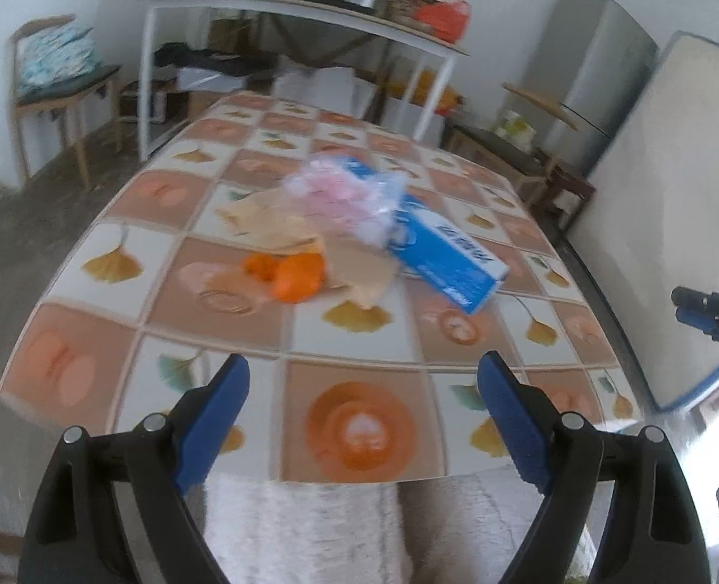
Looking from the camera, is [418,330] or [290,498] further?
[418,330]

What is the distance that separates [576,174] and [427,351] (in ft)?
5.733

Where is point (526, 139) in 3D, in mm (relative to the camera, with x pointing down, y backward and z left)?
(-933, -1642, -1036)

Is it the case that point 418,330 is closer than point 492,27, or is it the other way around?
point 418,330

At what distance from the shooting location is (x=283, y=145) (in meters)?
0.420

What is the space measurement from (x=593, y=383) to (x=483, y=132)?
4.553 ft

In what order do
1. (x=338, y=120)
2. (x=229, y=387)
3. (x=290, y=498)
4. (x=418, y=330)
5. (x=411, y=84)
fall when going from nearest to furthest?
(x=229, y=387) < (x=290, y=498) < (x=418, y=330) < (x=338, y=120) < (x=411, y=84)

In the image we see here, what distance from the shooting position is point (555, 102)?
148.9cm

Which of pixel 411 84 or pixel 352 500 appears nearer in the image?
pixel 352 500

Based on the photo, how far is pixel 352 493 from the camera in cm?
16.3

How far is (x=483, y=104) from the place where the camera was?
2.013 m

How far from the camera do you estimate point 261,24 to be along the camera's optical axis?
148.2cm

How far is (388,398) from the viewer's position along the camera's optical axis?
0.200m

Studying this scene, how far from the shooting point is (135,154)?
109.1 centimetres

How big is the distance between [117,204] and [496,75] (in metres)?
2.525

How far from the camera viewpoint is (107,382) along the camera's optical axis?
14.0 centimetres

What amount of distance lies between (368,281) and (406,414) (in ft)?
0.364

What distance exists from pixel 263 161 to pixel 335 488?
1.193 feet

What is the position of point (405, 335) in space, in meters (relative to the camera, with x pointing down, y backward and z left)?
(0.033, -0.243, -0.035)

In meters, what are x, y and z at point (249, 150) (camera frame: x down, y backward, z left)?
(-0.185, -0.381, 0.147)

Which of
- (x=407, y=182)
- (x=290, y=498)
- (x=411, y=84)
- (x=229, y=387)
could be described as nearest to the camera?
(x=229, y=387)

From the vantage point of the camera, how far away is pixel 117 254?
199mm

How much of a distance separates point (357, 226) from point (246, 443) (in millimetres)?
189
